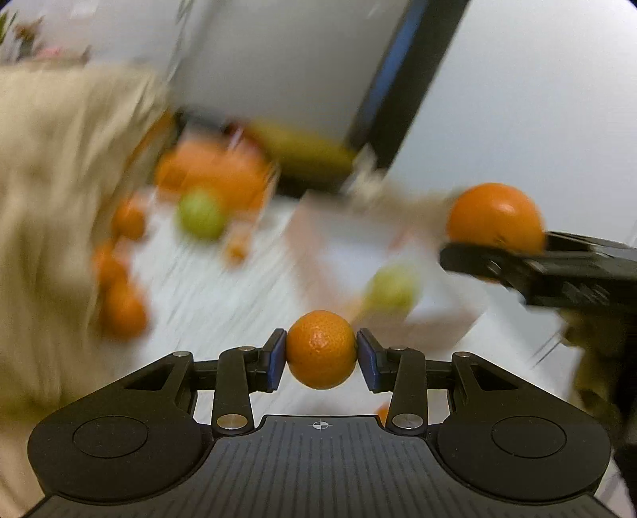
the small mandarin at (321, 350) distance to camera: 13.3 cm
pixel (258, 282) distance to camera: 32.9 cm
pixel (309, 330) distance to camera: 13.9 cm
